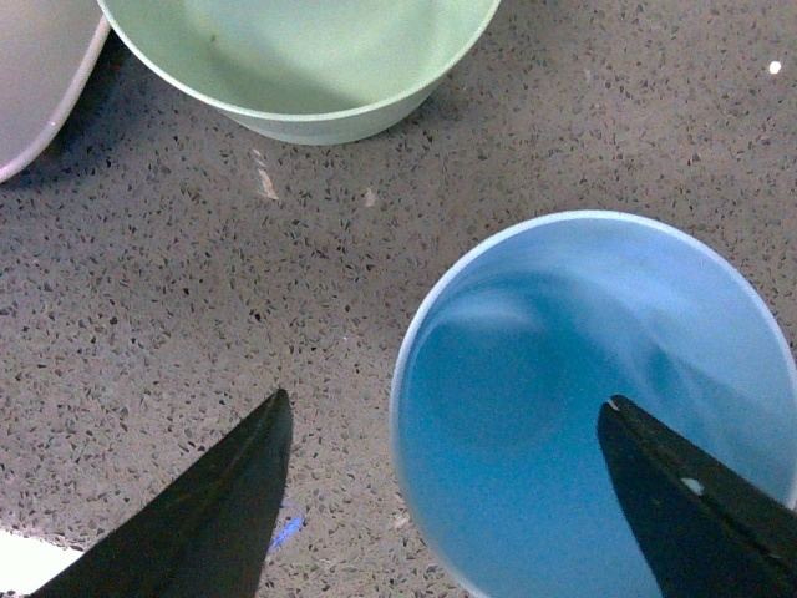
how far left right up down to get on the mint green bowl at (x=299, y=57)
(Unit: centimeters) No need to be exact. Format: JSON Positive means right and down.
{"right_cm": -4, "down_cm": -6}
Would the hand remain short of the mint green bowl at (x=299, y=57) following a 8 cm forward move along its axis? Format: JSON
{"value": true}
